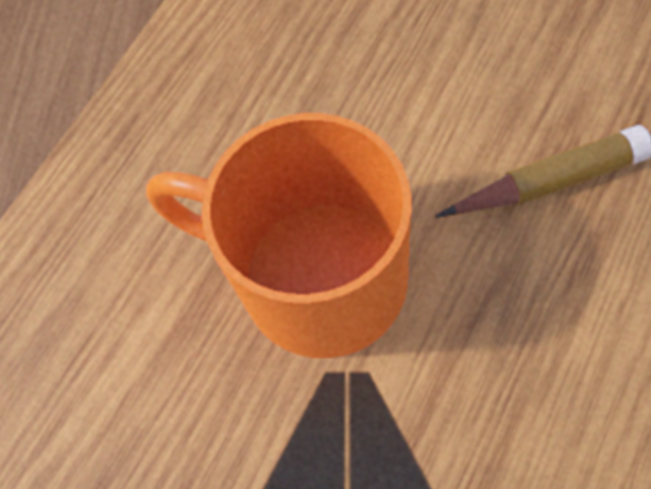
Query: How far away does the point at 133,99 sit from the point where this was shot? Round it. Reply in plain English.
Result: In camera coordinates, the point at 133,99 has a depth of 0.40 metres.
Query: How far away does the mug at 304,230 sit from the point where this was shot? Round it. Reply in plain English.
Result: In camera coordinates, the mug at 304,230 has a depth of 0.36 metres.
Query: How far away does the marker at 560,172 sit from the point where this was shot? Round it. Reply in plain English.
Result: In camera coordinates, the marker at 560,172 has a depth of 0.35 metres.
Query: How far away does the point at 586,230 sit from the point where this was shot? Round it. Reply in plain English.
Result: In camera coordinates, the point at 586,230 has a depth of 0.35 metres.
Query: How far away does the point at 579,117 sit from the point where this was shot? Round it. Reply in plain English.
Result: In camera coordinates, the point at 579,117 has a depth of 0.38 metres.
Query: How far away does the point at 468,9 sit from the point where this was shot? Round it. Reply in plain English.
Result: In camera coordinates, the point at 468,9 has a depth of 0.41 metres.
